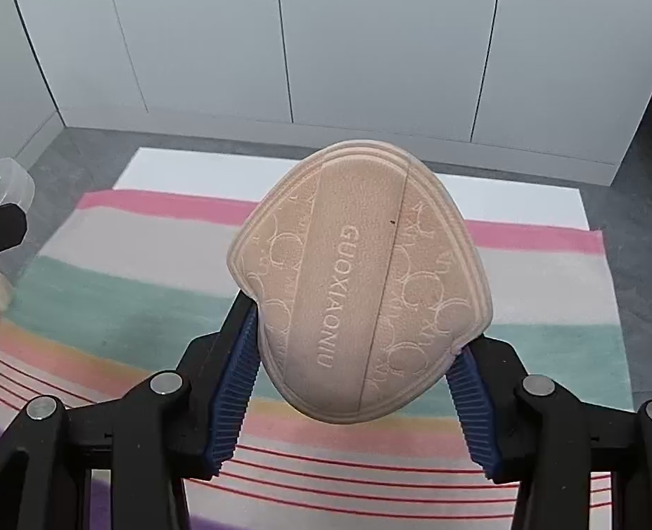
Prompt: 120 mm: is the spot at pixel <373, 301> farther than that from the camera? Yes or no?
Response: No

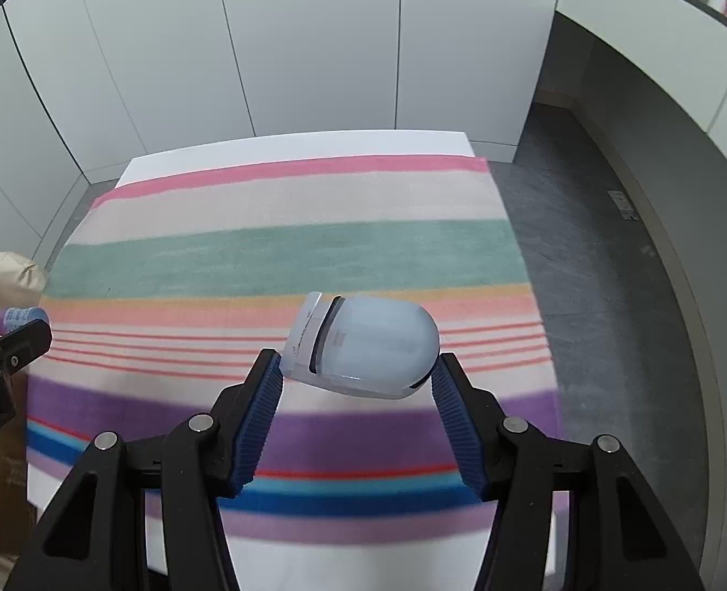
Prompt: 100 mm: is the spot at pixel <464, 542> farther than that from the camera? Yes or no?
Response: Yes

